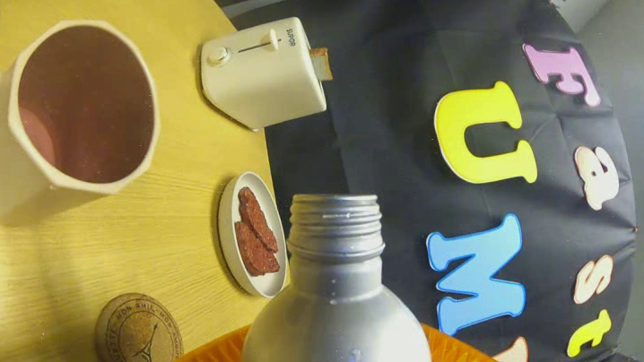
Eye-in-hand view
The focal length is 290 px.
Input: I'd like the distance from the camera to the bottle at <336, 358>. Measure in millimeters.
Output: 68
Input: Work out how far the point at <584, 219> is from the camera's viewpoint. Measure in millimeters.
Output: 651
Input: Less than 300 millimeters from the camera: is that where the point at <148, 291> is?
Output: Yes.
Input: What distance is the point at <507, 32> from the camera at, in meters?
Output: 0.727
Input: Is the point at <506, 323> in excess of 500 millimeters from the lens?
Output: Yes.
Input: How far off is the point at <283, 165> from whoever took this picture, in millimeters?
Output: 715
